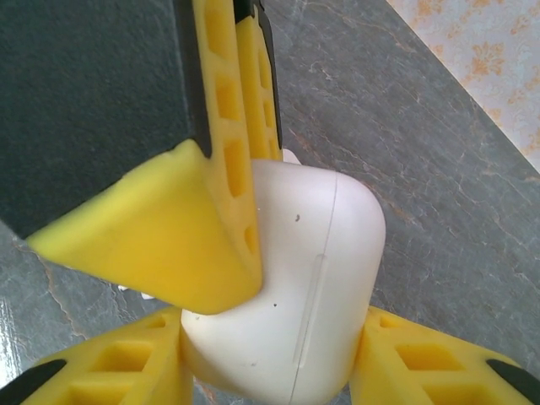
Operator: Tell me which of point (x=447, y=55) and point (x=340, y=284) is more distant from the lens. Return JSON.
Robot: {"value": "point (x=447, y=55)"}
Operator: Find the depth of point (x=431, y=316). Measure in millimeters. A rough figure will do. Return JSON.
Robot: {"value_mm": 327}
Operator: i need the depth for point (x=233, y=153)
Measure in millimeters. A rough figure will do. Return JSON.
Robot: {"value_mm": 62}
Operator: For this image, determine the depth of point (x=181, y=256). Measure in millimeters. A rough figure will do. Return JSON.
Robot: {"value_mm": 56}
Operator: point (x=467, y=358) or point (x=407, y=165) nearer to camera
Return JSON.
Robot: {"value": "point (x=467, y=358)"}
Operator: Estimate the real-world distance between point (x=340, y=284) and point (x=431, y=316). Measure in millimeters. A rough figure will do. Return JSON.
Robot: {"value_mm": 308}
